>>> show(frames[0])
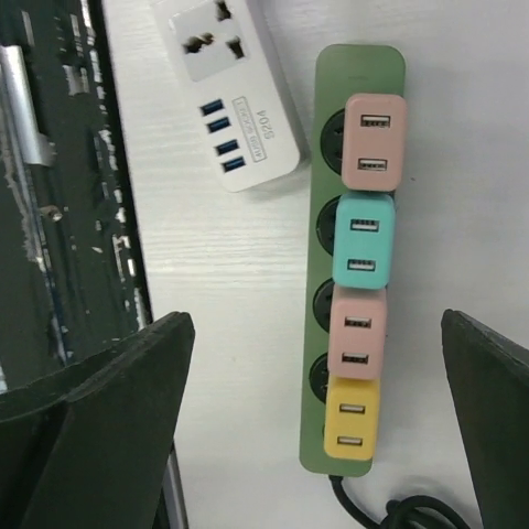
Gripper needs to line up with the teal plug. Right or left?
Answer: Right
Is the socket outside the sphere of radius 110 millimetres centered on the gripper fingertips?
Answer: Yes
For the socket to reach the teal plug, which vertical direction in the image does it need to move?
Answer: Down
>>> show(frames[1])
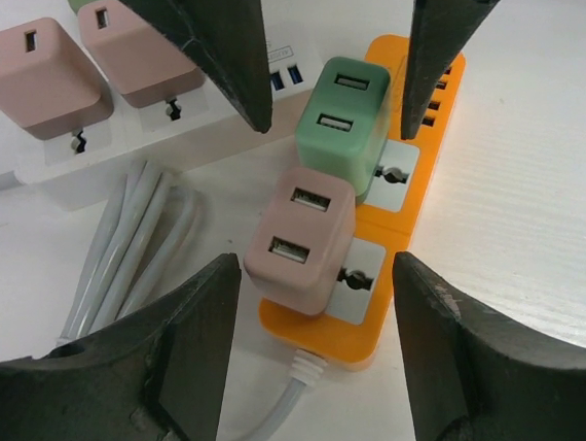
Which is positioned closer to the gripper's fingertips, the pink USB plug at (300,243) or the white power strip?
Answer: The pink USB plug
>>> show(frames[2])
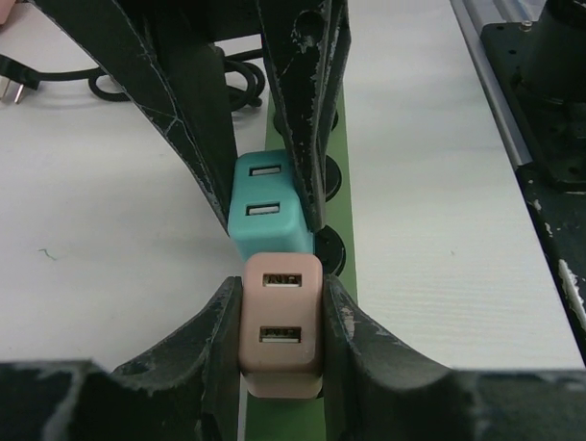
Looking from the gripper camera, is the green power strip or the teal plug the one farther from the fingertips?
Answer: The green power strip
